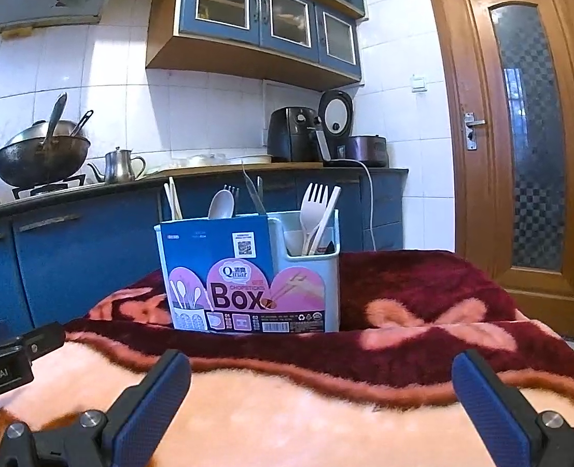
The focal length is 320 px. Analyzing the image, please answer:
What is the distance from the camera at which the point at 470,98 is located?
47.63 inches

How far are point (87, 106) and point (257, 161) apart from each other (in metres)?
0.740

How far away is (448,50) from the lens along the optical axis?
1.228 metres

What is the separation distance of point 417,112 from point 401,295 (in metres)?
1.396

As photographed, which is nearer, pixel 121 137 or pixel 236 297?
pixel 236 297

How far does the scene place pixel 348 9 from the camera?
1430mm

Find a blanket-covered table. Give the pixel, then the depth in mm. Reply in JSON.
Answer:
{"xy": [319, 409], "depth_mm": 179}

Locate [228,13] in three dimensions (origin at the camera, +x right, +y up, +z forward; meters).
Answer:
(-0.252, 0.875, 1.029)

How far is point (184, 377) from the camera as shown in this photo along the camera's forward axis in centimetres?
10.2

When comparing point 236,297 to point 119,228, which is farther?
point 119,228

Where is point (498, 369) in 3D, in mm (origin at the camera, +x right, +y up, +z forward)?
(153, -98, 179)

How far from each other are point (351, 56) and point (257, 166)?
1089 millimetres

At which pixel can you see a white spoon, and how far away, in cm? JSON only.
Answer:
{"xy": [222, 204], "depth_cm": 35.0}

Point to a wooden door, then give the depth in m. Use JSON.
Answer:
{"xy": [527, 134], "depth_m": 1.055}

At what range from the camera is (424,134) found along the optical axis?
1.441m

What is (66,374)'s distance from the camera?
22.5 cm

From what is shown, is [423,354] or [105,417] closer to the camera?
[105,417]

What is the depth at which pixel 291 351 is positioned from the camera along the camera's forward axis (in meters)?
0.258

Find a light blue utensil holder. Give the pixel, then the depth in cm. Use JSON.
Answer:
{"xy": [323, 270], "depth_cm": 28.8}

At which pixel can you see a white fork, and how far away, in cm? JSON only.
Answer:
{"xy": [314, 212], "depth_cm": 33.4}

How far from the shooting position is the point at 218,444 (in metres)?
0.153

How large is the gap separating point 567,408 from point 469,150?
1419 millimetres
